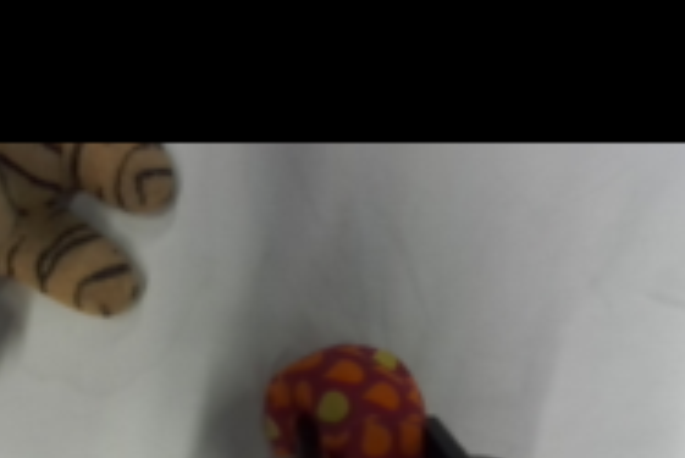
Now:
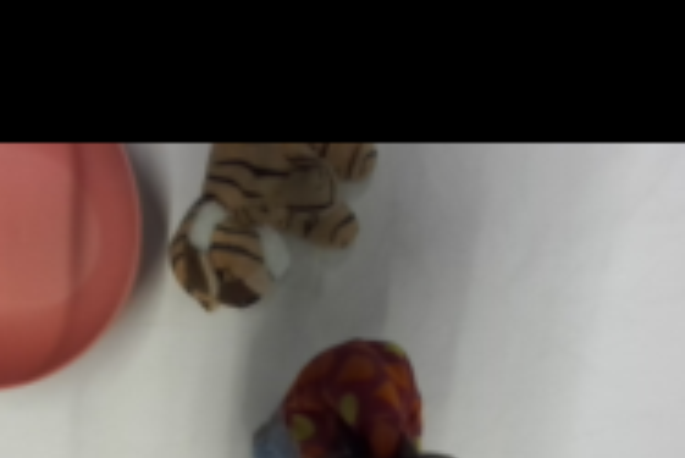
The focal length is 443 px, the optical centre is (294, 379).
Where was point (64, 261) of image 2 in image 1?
out of view
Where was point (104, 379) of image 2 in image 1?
out of view
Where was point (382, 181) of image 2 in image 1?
[192, 219]
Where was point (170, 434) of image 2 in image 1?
out of view
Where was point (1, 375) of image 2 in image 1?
out of view
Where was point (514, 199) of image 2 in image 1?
[399, 272]
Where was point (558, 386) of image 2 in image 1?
out of view
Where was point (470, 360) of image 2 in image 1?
out of view
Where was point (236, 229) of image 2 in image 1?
out of view
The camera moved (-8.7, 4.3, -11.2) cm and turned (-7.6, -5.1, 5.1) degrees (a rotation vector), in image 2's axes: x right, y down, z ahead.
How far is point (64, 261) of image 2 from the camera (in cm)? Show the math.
Match in image 1: out of view, so can't triangulate
Depth ≈ 27.6 cm
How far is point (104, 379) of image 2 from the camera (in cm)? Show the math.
Match in image 1: out of view, so can't triangulate
Depth ≈ 29.4 cm
